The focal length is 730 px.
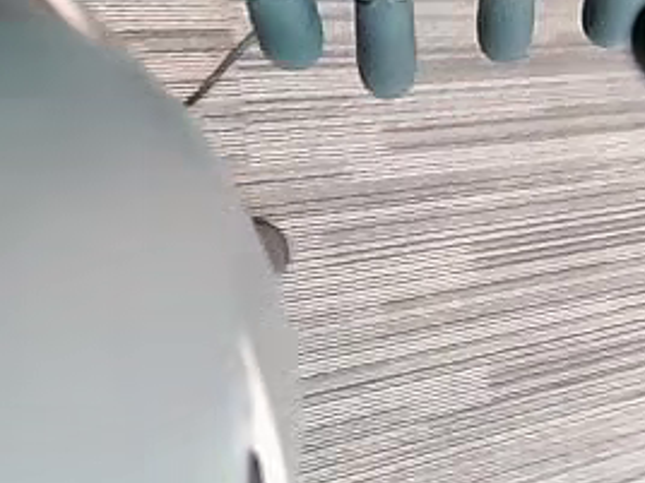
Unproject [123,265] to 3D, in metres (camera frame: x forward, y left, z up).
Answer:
(0.124, 0.030, -0.004)

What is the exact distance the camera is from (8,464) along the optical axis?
0.333 ft

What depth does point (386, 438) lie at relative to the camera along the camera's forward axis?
63.7 cm

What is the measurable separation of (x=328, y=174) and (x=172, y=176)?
1.600 ft

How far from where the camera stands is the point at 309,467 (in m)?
0.622

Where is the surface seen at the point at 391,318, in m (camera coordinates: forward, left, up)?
(0.639, -0.061, -0.067)

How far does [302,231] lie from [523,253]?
0.687 feet

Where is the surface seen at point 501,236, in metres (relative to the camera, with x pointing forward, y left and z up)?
(0.662, -0.167, 0.005)

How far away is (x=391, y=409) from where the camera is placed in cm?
63.8

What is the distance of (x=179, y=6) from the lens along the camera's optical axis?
606 mm

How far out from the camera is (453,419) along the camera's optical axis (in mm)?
649

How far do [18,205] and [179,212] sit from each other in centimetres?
3.2

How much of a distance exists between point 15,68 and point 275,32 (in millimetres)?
68

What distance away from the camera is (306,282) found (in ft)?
2.049

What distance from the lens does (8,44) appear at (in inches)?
5.10

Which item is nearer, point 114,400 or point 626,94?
point 114,400

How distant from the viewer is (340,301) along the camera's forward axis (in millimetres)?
631

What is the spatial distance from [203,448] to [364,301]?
20.16 inches

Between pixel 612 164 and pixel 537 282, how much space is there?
145 millimetres

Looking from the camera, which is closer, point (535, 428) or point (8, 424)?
point (8, 424)
